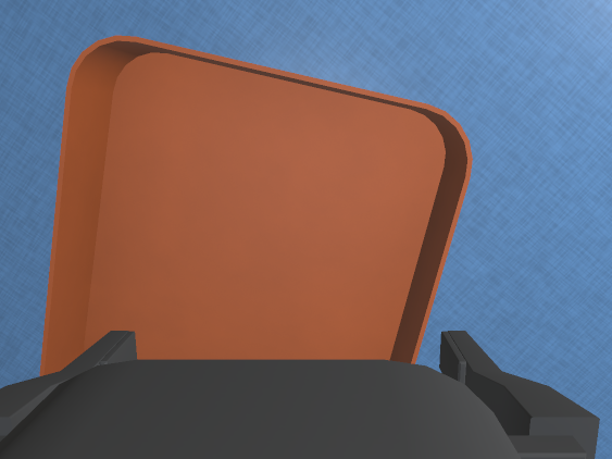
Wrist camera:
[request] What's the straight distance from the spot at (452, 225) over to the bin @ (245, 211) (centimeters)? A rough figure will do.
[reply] 13 cm.
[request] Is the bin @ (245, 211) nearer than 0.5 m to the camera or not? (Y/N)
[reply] Y.
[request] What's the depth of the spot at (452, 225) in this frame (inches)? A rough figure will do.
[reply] 10 in.
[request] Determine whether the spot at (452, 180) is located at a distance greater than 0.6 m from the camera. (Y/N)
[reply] N.
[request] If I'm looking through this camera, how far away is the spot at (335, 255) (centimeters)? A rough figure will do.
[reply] 31 cm.
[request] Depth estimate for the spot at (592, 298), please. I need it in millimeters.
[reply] 309 mm.
